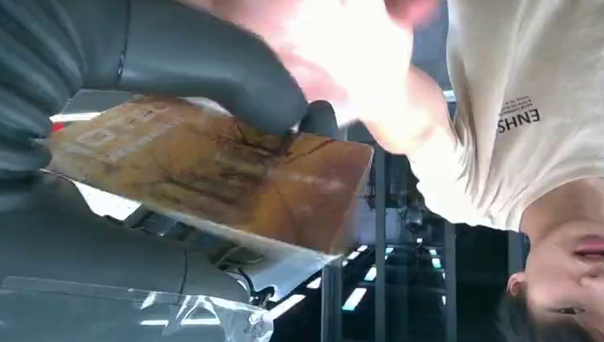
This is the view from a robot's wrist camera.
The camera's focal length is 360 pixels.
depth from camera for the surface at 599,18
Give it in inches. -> ~22.7 inches
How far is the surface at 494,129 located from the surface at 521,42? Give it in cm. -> ~15.2 centimeters
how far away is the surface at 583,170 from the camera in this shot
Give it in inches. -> ~22.0 inches
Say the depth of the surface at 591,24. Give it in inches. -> ~22.8 inches
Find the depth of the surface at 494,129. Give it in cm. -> ~61.2 centimeters
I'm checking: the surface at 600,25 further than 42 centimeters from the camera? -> yes
